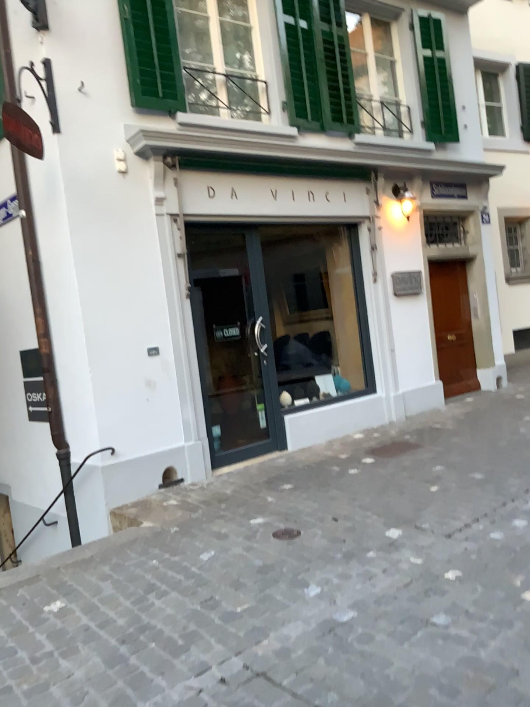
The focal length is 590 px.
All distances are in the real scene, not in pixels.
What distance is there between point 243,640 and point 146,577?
0.94 m

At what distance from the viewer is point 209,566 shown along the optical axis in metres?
3.46

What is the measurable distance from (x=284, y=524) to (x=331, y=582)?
3.04 feet

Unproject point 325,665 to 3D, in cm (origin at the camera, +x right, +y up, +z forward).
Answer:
(25, -129, 238)

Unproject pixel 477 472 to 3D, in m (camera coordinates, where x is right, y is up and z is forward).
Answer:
(1.66, -0.98, 4.58)

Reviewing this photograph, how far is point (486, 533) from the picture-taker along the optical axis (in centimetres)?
346

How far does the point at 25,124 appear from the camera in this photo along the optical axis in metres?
4.16

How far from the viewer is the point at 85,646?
274 centimetres

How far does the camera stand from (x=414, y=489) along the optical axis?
14.5ft

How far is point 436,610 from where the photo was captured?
8.77 ft

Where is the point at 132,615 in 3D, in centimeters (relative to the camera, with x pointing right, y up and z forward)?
(-66, -136, 297)

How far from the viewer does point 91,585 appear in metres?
3.35

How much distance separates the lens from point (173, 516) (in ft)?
14.4

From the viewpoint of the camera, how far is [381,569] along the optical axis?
3188mm
